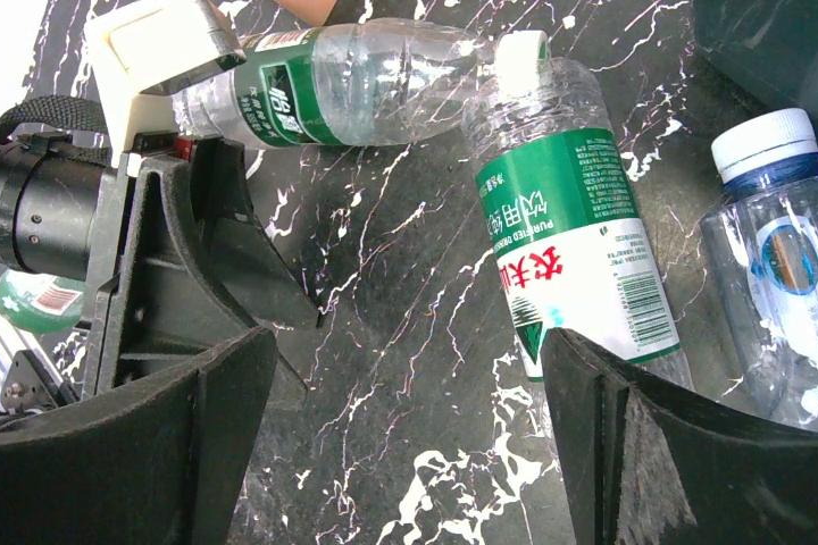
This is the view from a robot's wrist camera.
> If this photo were flipped vertically, would the green-and-white-label bottle near column 573, row 227 appear on the right or left side of the gripper?
right
> If the green-label bottle near column 337, row 78 and the blue-label bottle near column 816, row 294 traded places, would the blue-label bottle near column 816, row 294 end up to the right or left of the green-label bottle near column 337, row 78?
left
> Suppose the camera faces due south. Is the green-and-white-label bottle near column 573, row 227 on the west or east side of the green-label bottle near column 337, row 78?
west
> If the gripper must move toward the blue-label bottle near column 816, row 294, should it shift left or right in the camera image?
right
